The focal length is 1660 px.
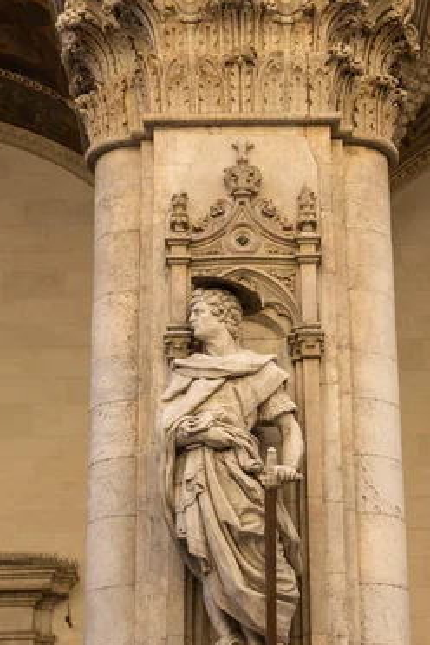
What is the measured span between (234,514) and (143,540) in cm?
63

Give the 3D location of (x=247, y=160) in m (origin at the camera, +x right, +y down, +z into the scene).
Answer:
(0.17, -0.86, 8.80)

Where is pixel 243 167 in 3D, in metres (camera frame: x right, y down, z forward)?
(0.15, -0.82, 8.78)

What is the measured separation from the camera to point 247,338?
8451 mm

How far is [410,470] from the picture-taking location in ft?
46.9

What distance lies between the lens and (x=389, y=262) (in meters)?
8.90

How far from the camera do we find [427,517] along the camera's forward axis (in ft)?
46.4

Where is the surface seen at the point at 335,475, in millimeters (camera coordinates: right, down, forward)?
(596, 759, 8165)

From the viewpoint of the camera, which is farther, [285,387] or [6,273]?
[6,273]

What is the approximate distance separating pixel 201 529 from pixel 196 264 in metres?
1.53

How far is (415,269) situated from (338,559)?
24.0ft

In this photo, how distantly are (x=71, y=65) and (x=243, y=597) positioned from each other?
131 inches

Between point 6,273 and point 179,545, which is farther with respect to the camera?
point 6,273

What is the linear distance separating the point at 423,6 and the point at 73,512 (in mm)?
6357

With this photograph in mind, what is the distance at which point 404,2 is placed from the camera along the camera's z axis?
29.9 ft

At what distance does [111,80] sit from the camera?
30.0 feet

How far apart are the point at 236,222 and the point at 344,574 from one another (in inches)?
76.1

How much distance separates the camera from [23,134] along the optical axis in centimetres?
1567

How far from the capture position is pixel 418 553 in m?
14.0

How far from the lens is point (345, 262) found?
8729 mm
